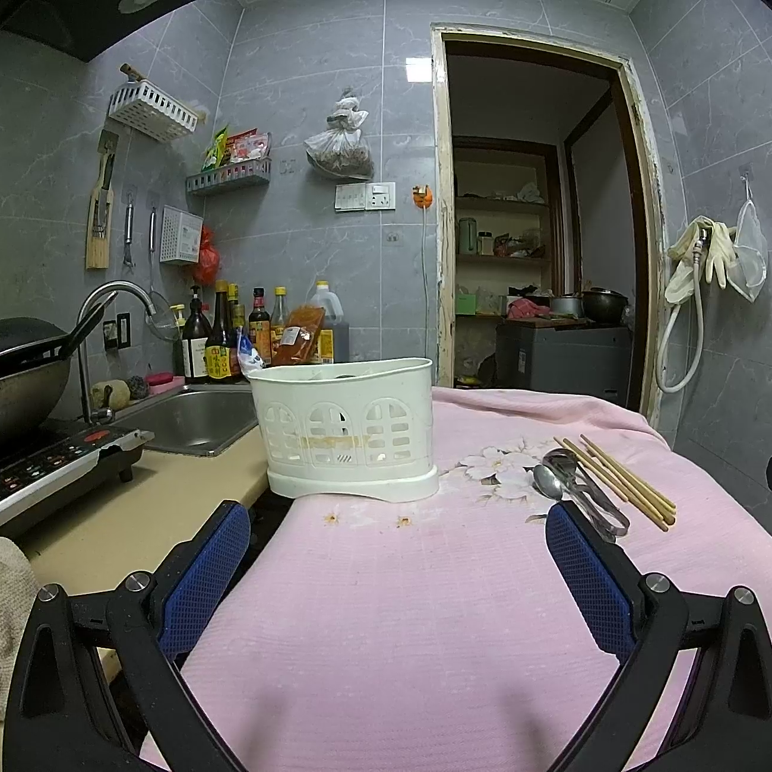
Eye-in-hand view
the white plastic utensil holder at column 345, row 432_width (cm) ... 17.3
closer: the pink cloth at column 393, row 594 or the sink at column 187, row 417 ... pink cloth
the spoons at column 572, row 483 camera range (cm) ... 35.4
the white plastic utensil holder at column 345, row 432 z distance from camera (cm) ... 32.9
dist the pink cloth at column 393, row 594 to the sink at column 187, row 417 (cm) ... 77.0
